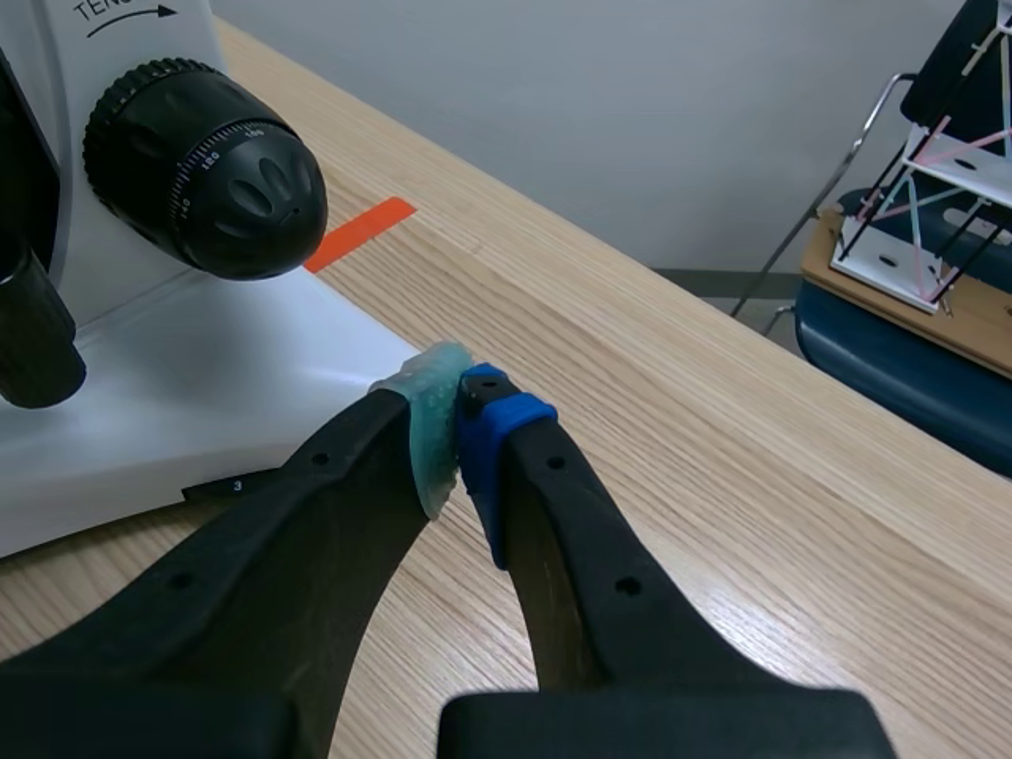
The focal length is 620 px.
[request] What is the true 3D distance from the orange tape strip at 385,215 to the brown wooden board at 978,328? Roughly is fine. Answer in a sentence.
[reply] Going straight from the orange tape strip at 385,215 to the brown wooden board at 978,328 covers 33 inches.
